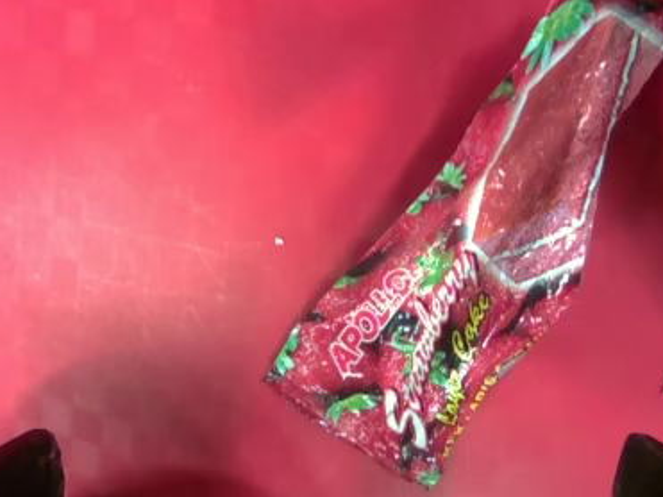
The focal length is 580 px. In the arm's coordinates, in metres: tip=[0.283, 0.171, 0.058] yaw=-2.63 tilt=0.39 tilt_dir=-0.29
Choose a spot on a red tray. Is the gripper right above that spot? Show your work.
Red tray: at (90, 106)
Going straight down, the gripper lands at: (401, 347)
Gap right in the picture ~ -0.099 m
Gap up in the picture ~ 0.064 m
Picture right, in the arm's axes = (cos(yaw), sin(yaw)) = (cos(-2.63), sin(-2.63)) = (-0.872, -0.490)
Picture up, in the arm's axes = (-sin(yaw), cos(yaw)) = (0.490, -0.872)
Move = gap right * picture right + gap up * picture up = -0.099 * (-0.872, -0.490) + 0.064 * (0.490, -0.872) = (0.118, -0.007) m
Goal = tip + move = (0.283, 0.171) + (0.118, -0.007) = (0.401, 0.164) m
Distance to move = sqrt(0.118**2 + (-0.007)**2) = 0.118 m
Lined up (within 0.02 m)? 0.118 >= 0.02, so no
